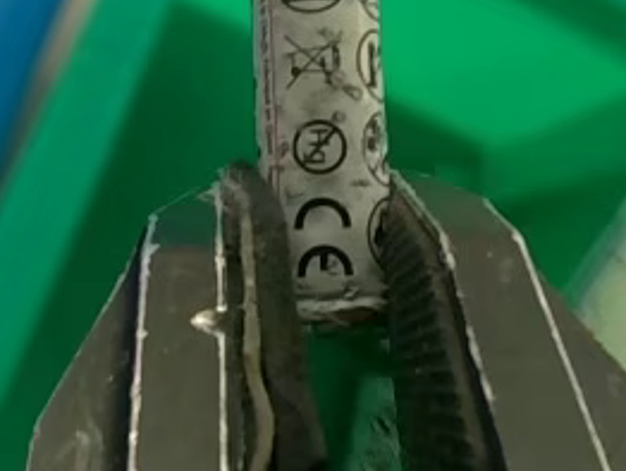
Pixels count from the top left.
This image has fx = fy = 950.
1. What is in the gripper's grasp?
A silvery, battery-like cylinder
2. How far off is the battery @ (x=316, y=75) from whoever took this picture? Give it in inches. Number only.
3.9
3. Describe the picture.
Two dark gripper fingers hold a worn, silvery battery-like object printed with black symbols, above a bright green surface.
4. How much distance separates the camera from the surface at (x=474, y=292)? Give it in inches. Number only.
2.9
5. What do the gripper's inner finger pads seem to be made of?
They seem to be made of dark rubber.
